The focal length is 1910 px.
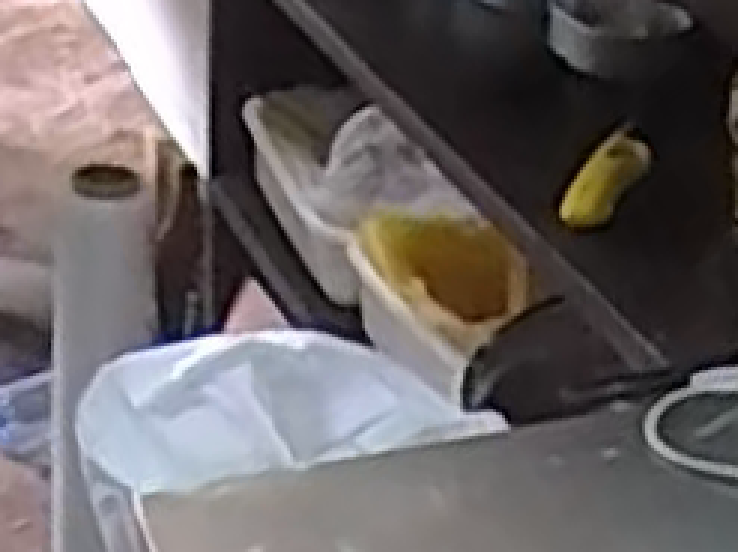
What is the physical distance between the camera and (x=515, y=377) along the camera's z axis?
1.304m

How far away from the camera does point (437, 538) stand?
0.805 metres

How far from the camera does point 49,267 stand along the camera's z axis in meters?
2.454

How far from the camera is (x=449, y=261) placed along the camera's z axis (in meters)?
1.585

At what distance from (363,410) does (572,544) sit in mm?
388

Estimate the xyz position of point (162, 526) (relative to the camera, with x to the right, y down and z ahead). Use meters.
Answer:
(-0.091, 0.111, 0.850)

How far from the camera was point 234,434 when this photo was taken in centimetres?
117.6

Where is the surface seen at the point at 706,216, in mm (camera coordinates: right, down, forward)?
(261, -46, 1473)

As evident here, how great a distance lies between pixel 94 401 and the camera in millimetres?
1124

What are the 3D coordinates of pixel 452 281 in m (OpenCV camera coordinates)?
(0.069, 0.005, 1.575)

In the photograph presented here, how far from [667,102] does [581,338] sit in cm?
23.2

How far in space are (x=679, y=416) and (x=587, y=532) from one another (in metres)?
0.104

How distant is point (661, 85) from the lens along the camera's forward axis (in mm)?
1449

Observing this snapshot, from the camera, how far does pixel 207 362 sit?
1.153 metres

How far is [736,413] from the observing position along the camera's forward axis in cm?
91.1

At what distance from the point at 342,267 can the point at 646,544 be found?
0.849 m
